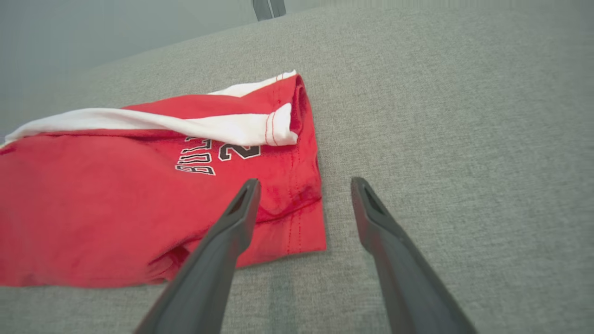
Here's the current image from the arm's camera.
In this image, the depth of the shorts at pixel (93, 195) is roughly 6.0 inches.
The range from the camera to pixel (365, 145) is 6.2 inches.
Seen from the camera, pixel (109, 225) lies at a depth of 5.5 inches.
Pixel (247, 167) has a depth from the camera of 6.2 inches.
